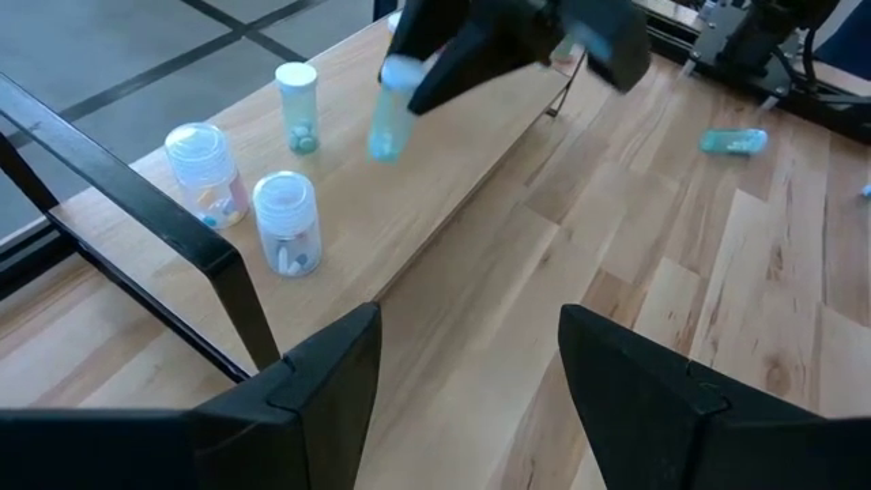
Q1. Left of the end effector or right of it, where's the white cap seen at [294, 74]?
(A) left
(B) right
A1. A

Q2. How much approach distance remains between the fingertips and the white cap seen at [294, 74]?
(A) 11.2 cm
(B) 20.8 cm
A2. B

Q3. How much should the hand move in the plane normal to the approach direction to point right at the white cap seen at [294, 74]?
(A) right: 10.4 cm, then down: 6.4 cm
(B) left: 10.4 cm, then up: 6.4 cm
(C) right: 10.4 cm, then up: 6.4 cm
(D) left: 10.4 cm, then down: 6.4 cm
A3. B

